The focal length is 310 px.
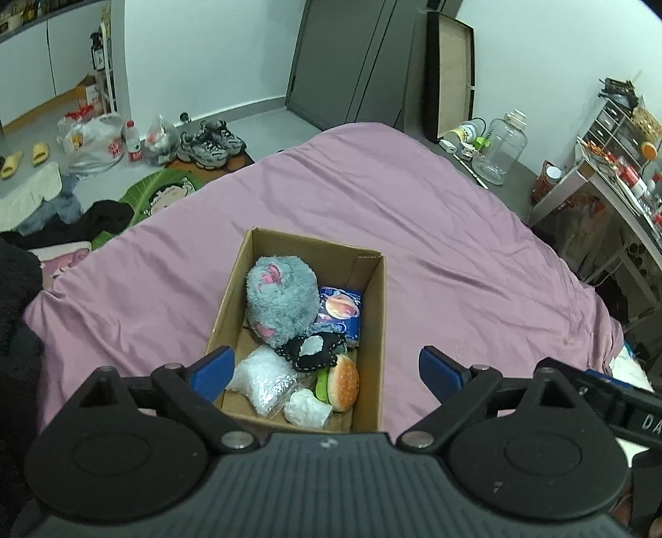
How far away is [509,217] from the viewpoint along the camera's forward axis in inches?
23.51

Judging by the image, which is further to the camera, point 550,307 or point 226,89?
point 226,89

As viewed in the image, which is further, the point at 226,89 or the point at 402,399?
the point at 226,89

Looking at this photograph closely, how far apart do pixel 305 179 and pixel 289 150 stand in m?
0.10

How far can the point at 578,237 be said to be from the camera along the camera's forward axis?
76.2 centimetres

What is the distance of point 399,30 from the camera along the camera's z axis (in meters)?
0.95

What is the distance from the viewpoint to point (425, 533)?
0.114ft

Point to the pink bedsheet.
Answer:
(435, 232)

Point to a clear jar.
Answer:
[499, 149]

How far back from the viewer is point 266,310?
0.31 meters

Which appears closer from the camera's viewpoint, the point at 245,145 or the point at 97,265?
the point at 97,265

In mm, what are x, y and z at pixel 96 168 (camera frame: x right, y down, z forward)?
(-1002, -466, 995)

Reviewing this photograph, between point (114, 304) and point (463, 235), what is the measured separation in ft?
1.91

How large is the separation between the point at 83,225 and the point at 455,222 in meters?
1.14

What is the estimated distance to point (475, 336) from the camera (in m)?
0.40

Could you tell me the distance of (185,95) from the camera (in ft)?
3.67

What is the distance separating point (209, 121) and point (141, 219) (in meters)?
0.55

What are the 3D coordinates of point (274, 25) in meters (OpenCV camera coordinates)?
(-0.264, -1.232, 1.124)

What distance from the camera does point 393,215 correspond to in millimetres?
516
